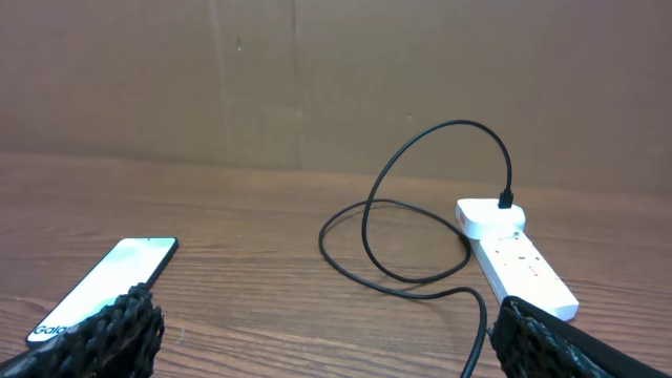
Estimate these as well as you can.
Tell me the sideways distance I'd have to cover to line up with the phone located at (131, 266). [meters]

Left: 0.228 meters

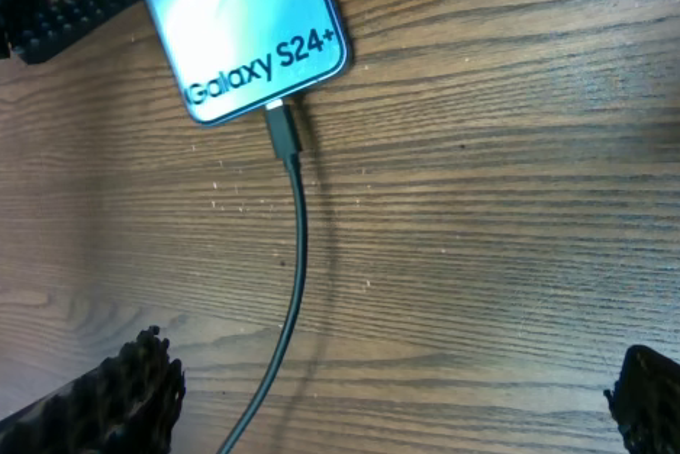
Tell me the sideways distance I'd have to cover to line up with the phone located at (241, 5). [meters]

Left: 0.067 meters

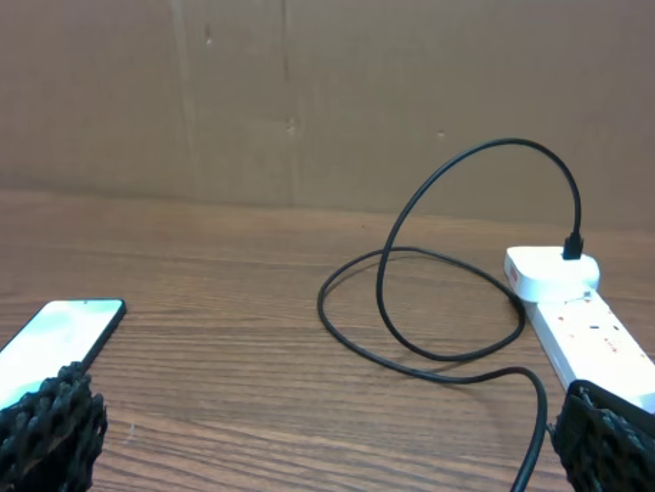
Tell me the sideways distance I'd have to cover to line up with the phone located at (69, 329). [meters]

Left: 0.229 meters

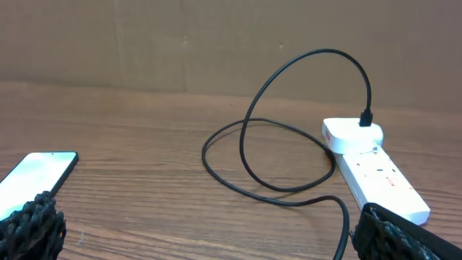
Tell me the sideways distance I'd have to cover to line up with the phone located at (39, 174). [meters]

Left: 0.229 meters

